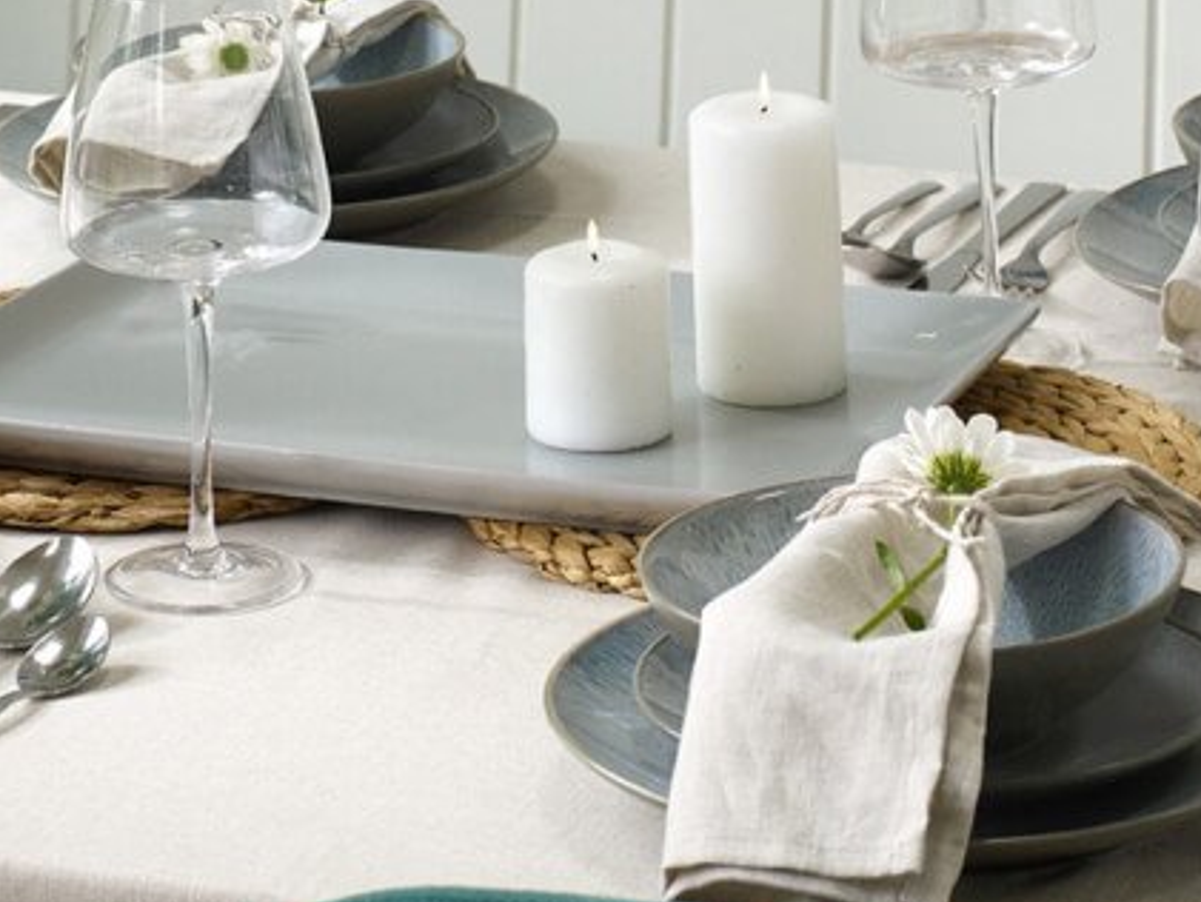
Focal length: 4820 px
Q1. Given the folded napkin seen at (880,703) and the grey serving tray seen at (389,389), return the one farther from the camera.
A1. The grey serving tray sits farther back.

Q2. What's the overall length of the grey bowl seen at (1036,609)?
A2. 0.6 ft end to end.

Q3. What's the actual width across the folded napkin seen at (880,703)?
A3. Best guess: 0.3 ft.

